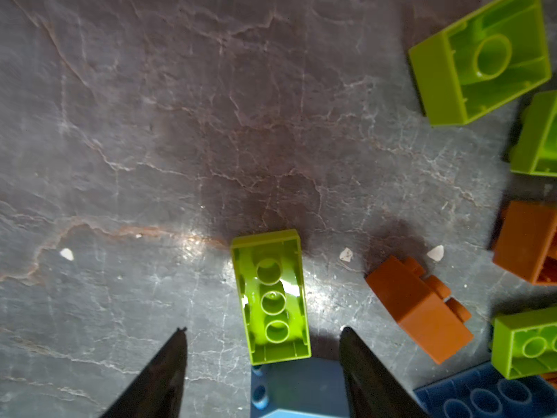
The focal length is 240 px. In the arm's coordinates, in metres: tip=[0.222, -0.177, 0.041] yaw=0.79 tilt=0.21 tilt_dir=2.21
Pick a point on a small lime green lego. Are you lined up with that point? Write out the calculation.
Small lime green lego: pixel (529, 340)
Where the gripper would land: (260, 304)
Offset right in the picture: about 0.143 m
Offset up in the picture: about -0.024 m
Picture right, in the arm's axes = (cos(yaw), sin(yaw)) = (cos(0.79), sin(0.79)) = (0.704, 0.710)
Picture up, in the arm's axes = (-sin(yaw), cos(yaw)) = (-0.710, 0.704)
Move = offset right * picture right + offset up * picture up = 0.143 * (0.704, 0.710) + (-0.024) * (-0.710, 0.704) = (0.118, 0.085) m
Target = tip + move = (0.222, -0.177) + (0.118, 0.085) = (0.340, -0.092) m
Distance to move = sqrt(0.118^2 + 0.085^2) = 0.145 m
Lined up (within 0.02 m)? 0.145 >= 0.02, so no
